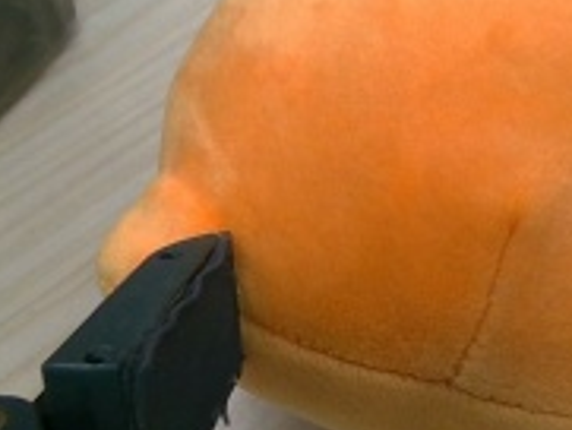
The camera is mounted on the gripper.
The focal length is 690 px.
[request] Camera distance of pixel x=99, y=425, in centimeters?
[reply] 6.9 cm.
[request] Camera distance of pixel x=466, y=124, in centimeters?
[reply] 8.6 cm.
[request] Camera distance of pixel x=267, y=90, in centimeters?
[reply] 9.8 cm.
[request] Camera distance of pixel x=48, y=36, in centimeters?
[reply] 24.8 cm.
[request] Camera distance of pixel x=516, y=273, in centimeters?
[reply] 8.4 cm.
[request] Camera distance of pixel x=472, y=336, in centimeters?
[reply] 8.7 cm.
